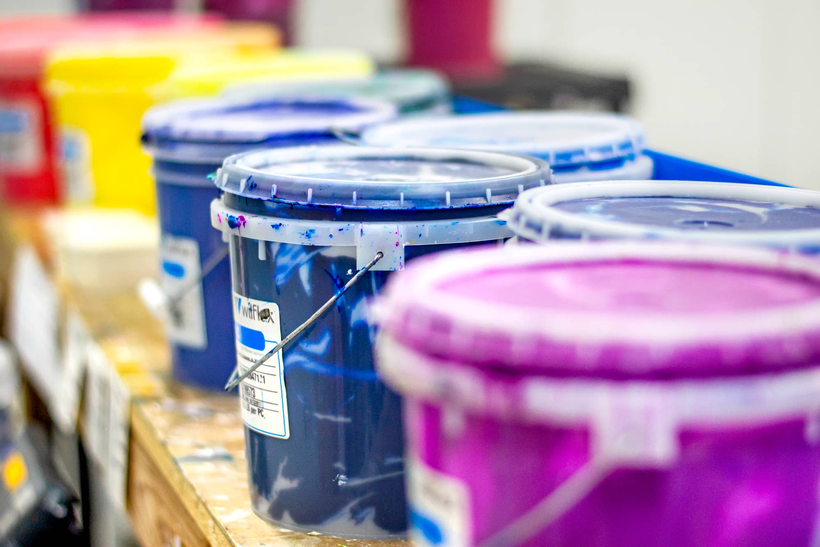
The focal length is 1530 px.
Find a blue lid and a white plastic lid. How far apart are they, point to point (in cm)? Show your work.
Blue lid: pixel (380, 177), depth ≈ 93.5 cm
White plastic lid: pixel (521, 134), depth ≈ 117.5 cm
Offset in the image plane ≈ 11.4 cm
Depth offset = 117.5 - 93.5 = 24.0 cm
Straight-line distance = √(offset in the image plane² + depth offset²) = √(11.4² + 24.0²) = 26.6 cm
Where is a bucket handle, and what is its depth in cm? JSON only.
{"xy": [301, 326], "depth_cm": 86.4}
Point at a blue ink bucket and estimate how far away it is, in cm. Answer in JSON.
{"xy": [332, 356], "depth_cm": 87.3}
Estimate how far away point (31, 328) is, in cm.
153.7
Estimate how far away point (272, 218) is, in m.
0.866
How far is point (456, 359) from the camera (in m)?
0.655
